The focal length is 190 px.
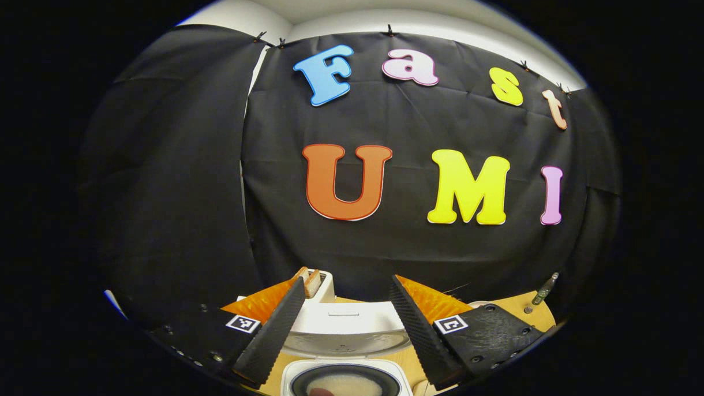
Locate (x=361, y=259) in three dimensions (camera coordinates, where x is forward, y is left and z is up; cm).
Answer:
(67.6, -3.6, -27.0)

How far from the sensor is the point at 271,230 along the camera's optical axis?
73.4cm

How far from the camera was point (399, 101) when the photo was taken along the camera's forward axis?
58.6 centimetres

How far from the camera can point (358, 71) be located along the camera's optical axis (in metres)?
0.580

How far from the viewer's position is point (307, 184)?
0.681 metres

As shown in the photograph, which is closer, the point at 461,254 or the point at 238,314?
the point at 238,314

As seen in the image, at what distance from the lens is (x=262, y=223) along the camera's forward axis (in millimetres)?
729

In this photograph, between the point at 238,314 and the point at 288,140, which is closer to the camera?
the point at 238,314

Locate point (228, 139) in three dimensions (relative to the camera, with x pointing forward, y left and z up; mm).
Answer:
(573, 485, 261)

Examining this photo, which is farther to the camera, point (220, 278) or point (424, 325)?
point (220, 278)

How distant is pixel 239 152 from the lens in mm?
632

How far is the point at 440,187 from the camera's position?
0.608 meters

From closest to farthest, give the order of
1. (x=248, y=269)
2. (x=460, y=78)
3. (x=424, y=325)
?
(x=424, y=325)
(x=460, y=78)
(x=248, y=269)

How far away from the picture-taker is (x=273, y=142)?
66.7cm

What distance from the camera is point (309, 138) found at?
0.660 metres

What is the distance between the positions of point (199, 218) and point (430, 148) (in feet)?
2.910

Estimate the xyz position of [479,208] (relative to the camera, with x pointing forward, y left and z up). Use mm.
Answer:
(589, -493, -44)

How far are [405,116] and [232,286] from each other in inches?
41.96

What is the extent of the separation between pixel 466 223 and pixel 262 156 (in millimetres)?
866

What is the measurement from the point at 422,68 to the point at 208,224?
42.87 inches

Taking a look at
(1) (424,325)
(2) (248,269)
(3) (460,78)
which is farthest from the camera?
(2) (248,269)

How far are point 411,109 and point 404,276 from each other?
73.0 centimetres

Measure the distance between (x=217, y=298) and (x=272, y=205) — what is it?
547 millimetres
